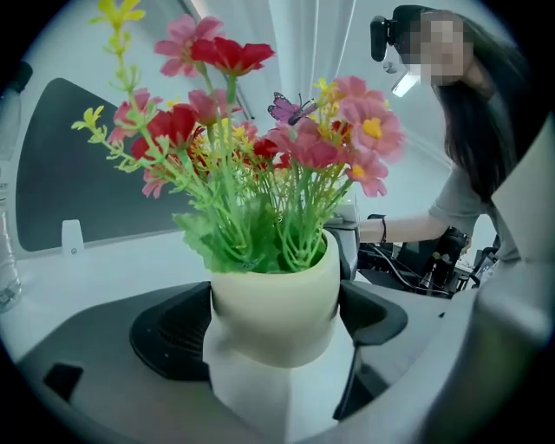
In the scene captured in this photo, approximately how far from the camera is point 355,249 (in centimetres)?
12.8

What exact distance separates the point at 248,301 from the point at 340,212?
0.183 meters

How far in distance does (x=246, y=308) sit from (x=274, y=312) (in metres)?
0.014

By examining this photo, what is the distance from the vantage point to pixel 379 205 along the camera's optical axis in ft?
5.811

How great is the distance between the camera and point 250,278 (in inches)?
2.34

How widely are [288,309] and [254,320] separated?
19mm

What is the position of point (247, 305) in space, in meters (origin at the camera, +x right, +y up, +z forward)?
(-0.015, -0.043, 0.059)

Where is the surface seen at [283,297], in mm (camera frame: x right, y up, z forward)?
(3, -37, 58)

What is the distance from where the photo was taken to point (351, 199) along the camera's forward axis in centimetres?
19.1

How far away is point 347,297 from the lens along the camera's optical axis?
0.072 metres

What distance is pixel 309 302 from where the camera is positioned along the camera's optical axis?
6.0 cm

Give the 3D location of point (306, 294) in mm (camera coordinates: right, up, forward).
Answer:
(14, -37, 60)

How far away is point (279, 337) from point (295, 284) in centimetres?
3.6

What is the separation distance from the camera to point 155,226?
0.268m

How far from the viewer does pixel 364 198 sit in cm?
176.7

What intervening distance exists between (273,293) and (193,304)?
46mm

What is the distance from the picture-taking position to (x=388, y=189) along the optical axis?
5.760 feet
